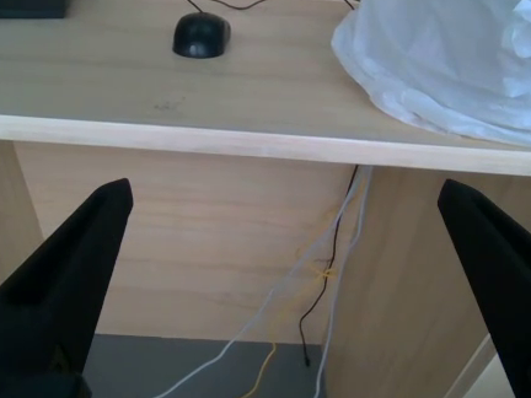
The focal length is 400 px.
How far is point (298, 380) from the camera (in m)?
1.078
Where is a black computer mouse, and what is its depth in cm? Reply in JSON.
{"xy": [203, 27], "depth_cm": 37.6}
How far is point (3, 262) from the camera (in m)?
0.787
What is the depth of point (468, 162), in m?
0.281
